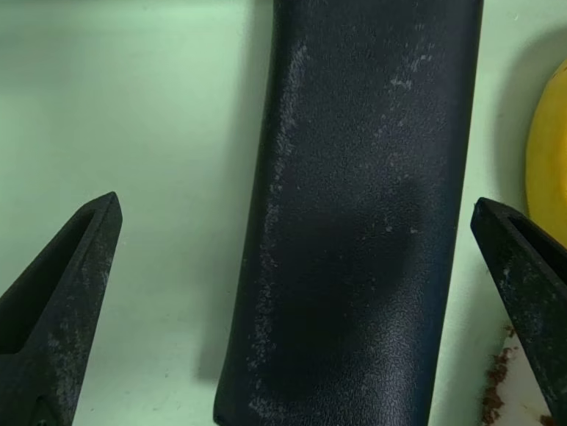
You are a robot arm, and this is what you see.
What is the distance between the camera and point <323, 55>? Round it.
Approximately 0.16 m.

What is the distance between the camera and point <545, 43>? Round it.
Approximately 0.20 m.

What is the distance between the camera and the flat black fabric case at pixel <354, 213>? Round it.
Approximately 0.15 m.

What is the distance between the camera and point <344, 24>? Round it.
Approximately 0.16 m.

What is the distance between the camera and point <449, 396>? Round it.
Approximately 0.19 m.

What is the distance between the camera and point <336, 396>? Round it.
Approximately 0.15 m.

